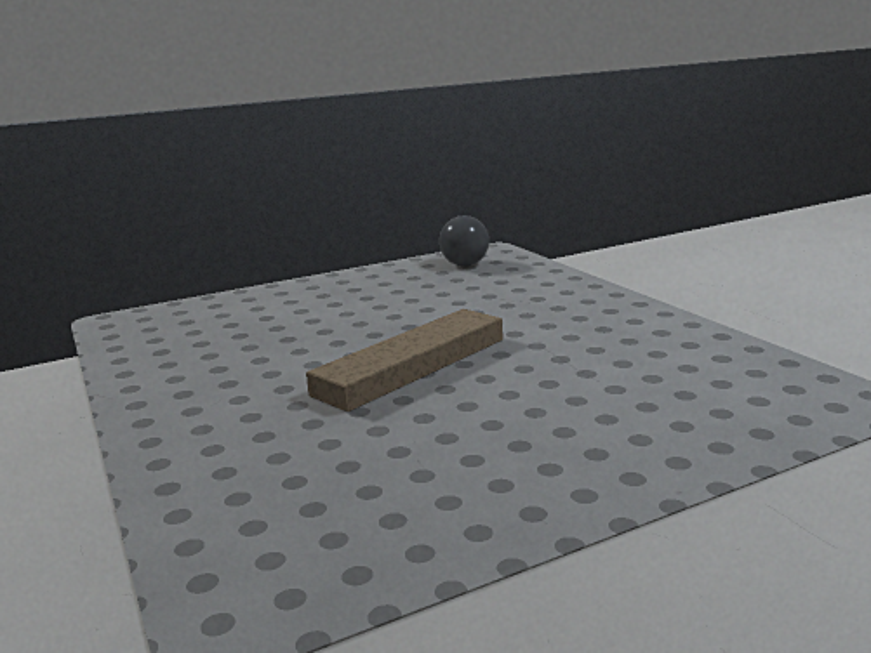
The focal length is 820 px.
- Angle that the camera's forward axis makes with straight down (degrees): 70 deg
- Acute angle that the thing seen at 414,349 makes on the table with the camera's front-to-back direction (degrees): 45 deg
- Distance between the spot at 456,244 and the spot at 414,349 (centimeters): 21.3 centimetres
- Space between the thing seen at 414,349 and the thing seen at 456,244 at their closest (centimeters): 13.8 centimetres
